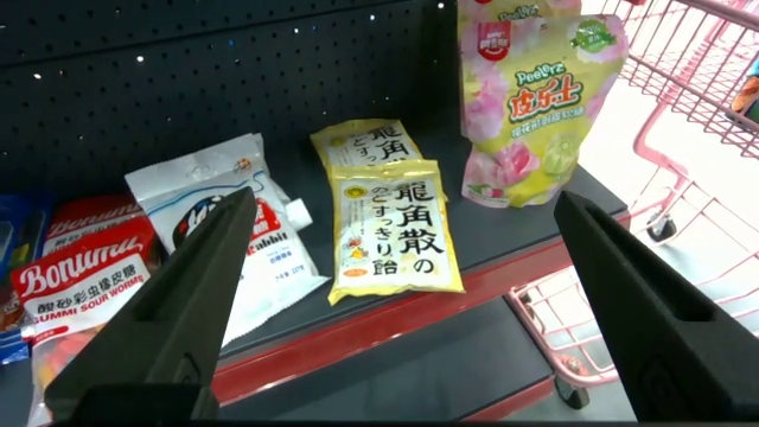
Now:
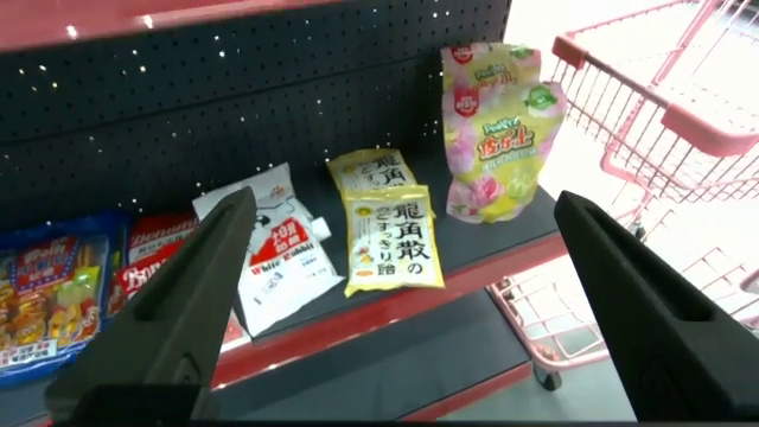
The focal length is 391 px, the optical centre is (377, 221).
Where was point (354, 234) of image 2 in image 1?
[342, 221]
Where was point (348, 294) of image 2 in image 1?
[332, 301]
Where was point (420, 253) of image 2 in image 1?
[430, 245]
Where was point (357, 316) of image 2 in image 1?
[347, 329]
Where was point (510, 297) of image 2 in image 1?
[527, 299]
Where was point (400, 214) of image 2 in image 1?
[402, 195]
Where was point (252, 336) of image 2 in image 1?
hidden
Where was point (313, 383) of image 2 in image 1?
[297, 404]
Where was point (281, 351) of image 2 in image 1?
[240, 380]
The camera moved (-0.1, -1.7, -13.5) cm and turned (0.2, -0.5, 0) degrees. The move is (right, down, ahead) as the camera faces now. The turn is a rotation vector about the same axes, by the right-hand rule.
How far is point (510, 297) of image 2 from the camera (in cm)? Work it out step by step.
Match in image 1: (527, 299)
Lens distortion: small
With the camera's turn undone = (527, 299) rotated by (-0.2, 0.5, 0) degrees = (531, 301)
Parallax in x = 531 - 510 = 21 px
Pixels from centre = 531 - 377 = 154 px
Depth = (focal length · move right - pixels from centre · move ahead) / parallax = (391 · (-0.1) - 154 · (-13.5)) / 21 = (-39.1 - (-2079)) / 21 = 2039.9 / 21 = 97.1 cm
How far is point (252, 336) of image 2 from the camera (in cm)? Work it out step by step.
Match in image 1: hidden, so can't triangulate
Depth by eye ≈ 48.2 cm
